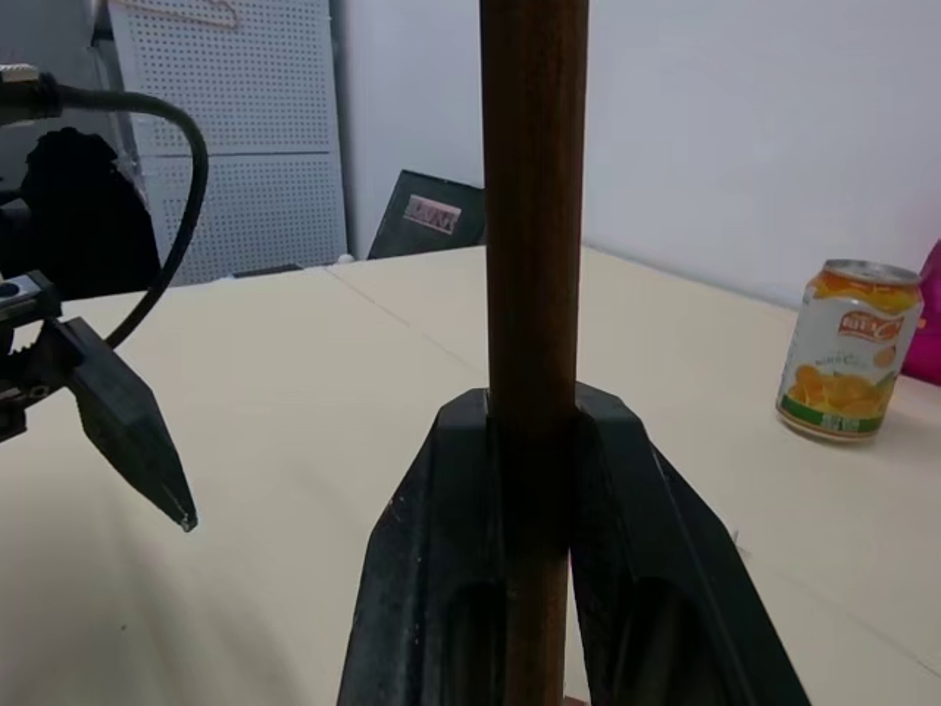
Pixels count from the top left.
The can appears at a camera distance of 13.8 inches.
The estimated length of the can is 4.6 inches.
